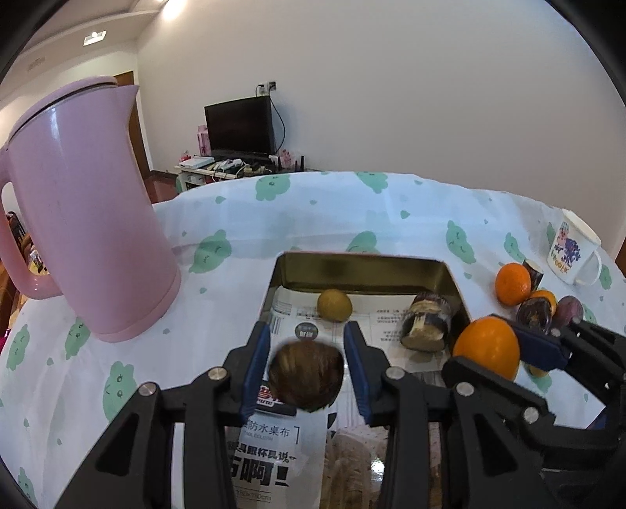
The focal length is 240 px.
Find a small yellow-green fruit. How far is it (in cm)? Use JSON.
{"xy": [333, 305], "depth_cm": 18.5}
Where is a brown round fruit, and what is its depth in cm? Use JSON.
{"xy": [306, 376], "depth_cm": 9.7}
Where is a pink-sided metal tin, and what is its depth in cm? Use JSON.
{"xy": [364, 270], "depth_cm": 20.6}
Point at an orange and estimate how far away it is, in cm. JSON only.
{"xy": [487, 351], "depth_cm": 7.7}
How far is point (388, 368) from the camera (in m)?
0.08
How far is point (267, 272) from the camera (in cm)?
24.7
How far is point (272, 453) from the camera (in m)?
0.11
